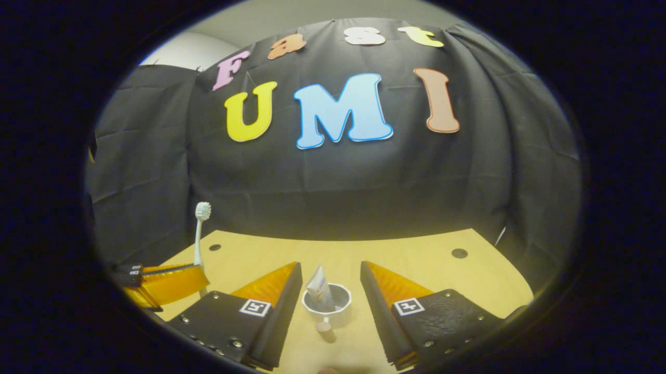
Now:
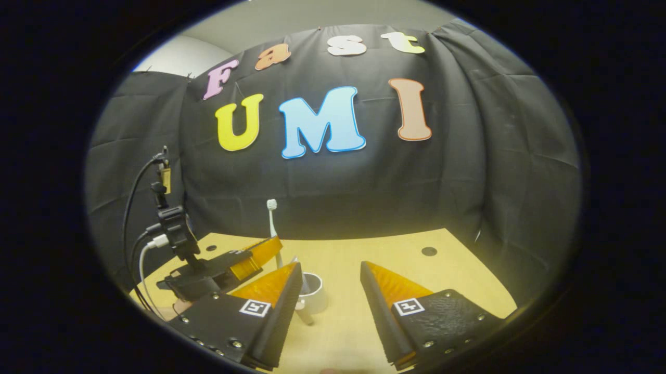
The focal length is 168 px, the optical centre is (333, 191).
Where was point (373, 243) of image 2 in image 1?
[400, 245]
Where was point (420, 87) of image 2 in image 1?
[445, 78]
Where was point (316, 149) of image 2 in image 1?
[336, 139]
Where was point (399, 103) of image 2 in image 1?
[426, 92]
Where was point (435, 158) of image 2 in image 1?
[462, 153]
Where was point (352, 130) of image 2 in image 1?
[377, 118]
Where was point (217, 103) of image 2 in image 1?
[227, 93]
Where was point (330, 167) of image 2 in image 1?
[352, 158]
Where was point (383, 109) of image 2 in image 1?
[409, 98]
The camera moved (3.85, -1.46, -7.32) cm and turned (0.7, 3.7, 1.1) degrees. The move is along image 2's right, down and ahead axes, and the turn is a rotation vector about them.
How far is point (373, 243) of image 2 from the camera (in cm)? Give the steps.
Same point in image 1: (400, 245)
Lens distortion: too large to triangulate
Depth ~ 54.7 cm
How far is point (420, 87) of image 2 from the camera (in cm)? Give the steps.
Same point in image 1: (445, 78)
Lens distortion: too large to triangulate
Depth ~ 50.2 cm
